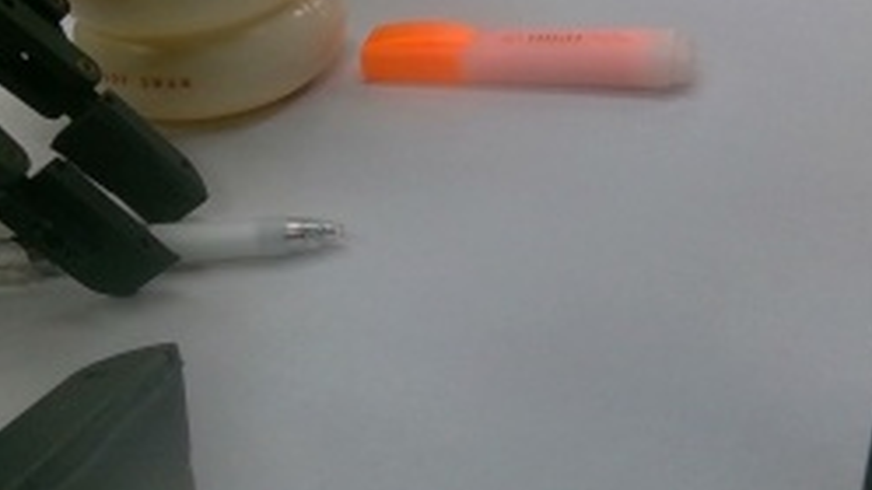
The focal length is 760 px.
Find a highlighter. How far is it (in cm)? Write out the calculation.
Pixel: (414, 54)
Edges: (362, 51), (691, 60)
Apparent span = √((691 - 362)² + (60 - 51)²) = 329 px
True span ≈ 11.8 cm
Depth = focal length × true span / apparent span = 760 × 11.8 / 329 = 27.3 cm
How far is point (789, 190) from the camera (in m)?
0.219
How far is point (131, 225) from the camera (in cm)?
19.8
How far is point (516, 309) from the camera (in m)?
0.194
